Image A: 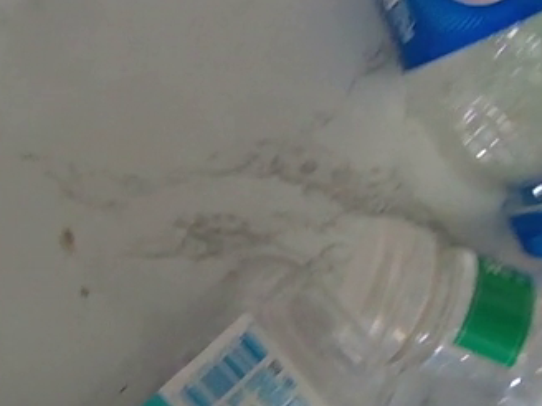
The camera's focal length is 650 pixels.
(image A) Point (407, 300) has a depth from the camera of 0.174 meters.
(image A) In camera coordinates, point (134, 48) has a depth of 0.206 meters.
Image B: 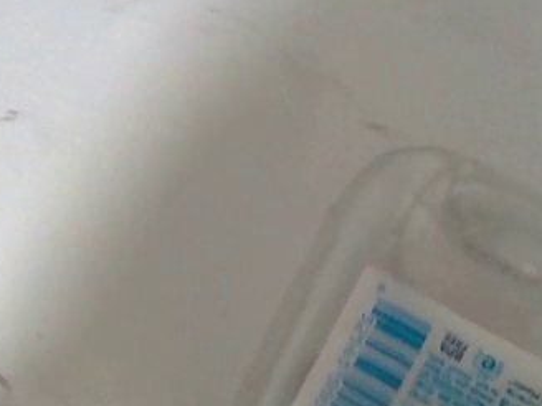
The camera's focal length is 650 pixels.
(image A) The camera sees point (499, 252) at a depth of 0.225 meters.
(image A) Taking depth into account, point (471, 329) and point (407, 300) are 0.019 meters apart.
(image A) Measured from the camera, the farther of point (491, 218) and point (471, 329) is point (491, 218).
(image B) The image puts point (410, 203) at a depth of 0.133 meters.
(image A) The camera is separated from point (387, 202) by 0.218 meters.
